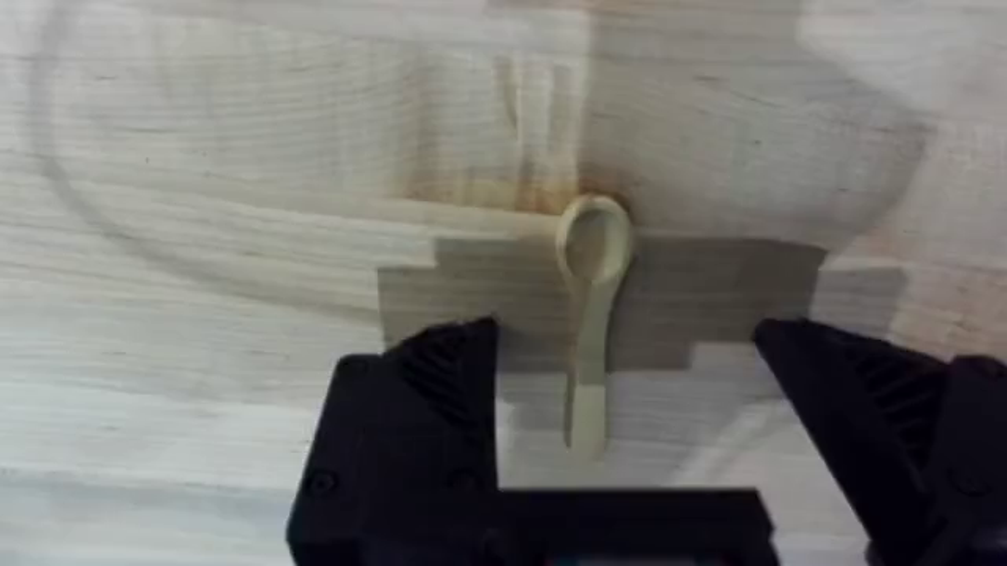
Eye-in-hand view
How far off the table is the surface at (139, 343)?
It's 0.0 cm up.
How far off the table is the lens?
The camera is at 17.6 cm.
